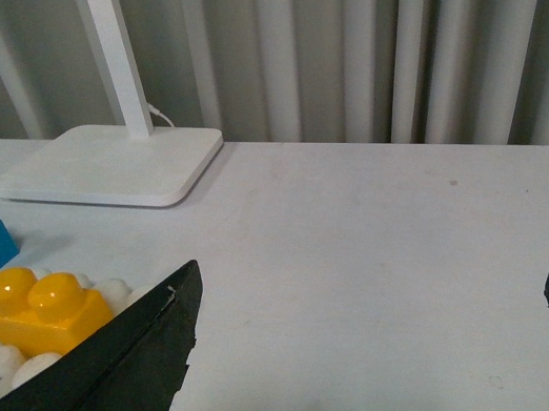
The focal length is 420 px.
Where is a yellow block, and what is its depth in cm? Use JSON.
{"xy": [44, 314], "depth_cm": 22.8}
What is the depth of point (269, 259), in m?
0.358
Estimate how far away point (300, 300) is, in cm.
31.7
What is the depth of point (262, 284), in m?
0.332
